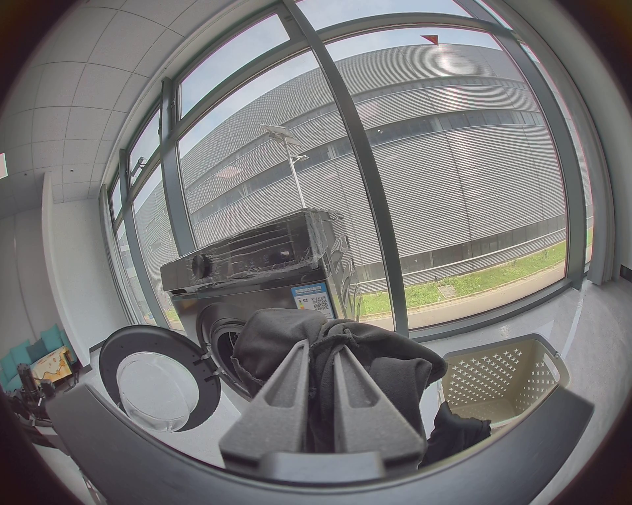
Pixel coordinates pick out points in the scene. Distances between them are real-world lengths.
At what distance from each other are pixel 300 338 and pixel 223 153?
4.587 feet

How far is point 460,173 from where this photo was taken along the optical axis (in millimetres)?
648

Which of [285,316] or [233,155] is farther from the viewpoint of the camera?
[233,155]

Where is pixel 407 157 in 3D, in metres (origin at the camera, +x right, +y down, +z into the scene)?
(0.445, -0.467, 0.713)

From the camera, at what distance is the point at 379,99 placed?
68.4cm

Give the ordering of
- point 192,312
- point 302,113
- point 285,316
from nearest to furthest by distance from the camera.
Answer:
point 285,316 < point 192,312 < point 302,113

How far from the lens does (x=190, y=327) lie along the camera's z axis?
1.524 ft

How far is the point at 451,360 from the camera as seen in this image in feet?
1.307

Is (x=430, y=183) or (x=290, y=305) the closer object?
(x=290, y=305)

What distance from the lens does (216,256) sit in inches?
13.99

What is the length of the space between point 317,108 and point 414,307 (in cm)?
130.4

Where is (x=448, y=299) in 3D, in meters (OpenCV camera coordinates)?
(0.771, 0.274, 0.835)

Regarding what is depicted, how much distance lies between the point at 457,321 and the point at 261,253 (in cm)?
120.1

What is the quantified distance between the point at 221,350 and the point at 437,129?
53.34 inches

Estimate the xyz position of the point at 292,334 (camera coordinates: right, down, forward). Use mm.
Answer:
(-15, 51, 100)

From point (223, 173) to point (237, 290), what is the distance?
3.581 ft

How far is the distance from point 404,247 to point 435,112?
0.744 m

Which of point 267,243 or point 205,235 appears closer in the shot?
point 267,243

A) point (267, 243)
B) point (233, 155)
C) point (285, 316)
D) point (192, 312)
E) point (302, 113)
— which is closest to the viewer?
point (285, 316)

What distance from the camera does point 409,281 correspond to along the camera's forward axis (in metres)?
0.854

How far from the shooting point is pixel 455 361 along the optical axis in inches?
15.46

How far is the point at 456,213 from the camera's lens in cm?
69.5

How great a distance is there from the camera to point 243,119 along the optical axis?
0.958 m
